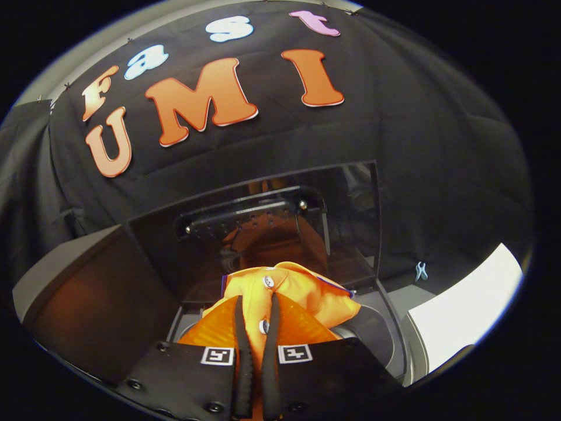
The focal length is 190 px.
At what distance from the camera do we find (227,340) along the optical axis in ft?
0.235

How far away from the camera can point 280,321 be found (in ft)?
0.303

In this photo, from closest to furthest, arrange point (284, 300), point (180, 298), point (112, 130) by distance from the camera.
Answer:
point (284, 300) < point (180, 298) < point (112, 130)

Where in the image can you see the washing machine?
[392, 327]

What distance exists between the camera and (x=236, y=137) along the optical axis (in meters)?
0.591

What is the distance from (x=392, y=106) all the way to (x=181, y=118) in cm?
85.1

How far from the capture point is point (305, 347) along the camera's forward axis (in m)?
0.062

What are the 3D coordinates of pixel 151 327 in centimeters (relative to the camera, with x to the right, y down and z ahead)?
(-29.0, 31.8, 27.4)

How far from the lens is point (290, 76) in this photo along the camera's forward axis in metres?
0.504

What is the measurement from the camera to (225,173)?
2.104 ft

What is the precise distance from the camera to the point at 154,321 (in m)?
0.292

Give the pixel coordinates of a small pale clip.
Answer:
(421, 270)

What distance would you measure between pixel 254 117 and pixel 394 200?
0.703 metres

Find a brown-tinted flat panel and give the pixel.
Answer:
(100, 292)

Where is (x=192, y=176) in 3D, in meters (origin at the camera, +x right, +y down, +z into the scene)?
(-0.322, -0.148, 0.633)

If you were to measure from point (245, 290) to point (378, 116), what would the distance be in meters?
0.806

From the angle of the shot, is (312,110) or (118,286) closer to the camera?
(118,286)

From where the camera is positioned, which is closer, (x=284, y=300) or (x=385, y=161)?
(x=284, y=300)

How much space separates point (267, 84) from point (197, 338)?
0.733m

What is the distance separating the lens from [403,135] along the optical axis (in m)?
0.621
